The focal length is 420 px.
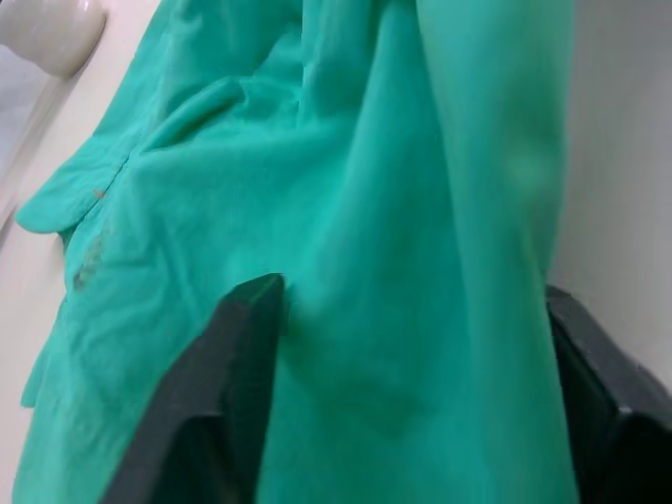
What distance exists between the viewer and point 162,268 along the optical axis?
0.386ft

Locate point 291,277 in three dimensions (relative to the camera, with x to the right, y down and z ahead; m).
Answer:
(-0.011, 0.006, 0.099)

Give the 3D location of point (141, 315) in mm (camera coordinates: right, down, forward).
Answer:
(-54, 18, 114)

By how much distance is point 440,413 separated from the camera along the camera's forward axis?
8.0cm

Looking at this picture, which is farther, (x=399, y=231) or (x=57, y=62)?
(x=57, y=62)

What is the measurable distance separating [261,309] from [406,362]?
31 mm

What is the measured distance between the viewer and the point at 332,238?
8.8 cm

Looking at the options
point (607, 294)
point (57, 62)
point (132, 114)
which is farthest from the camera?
point (57, 62)

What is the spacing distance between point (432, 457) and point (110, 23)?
1.808 ft

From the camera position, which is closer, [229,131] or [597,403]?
[597,403]

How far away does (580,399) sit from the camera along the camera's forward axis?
6.6 cm

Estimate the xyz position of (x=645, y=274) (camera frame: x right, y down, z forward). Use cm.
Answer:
(6.4, 0.5, 8.4)

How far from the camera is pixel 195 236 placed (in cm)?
11.8

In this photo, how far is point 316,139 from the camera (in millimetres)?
112

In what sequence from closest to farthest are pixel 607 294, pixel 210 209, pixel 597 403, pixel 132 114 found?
pixel 597 403 → pixel 607 294 → pixel 210 209 → pixel 132 114

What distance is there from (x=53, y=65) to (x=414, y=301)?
55.5 cm

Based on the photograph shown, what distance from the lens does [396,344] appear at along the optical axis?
0.278ft

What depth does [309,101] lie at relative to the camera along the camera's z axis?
112 mm

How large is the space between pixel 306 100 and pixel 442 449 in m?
0.091

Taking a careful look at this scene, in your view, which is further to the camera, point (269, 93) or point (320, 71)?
point (269, 93)

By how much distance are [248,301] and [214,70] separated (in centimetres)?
11.7

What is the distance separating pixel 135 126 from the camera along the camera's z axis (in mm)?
271

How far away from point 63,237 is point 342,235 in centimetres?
26.2
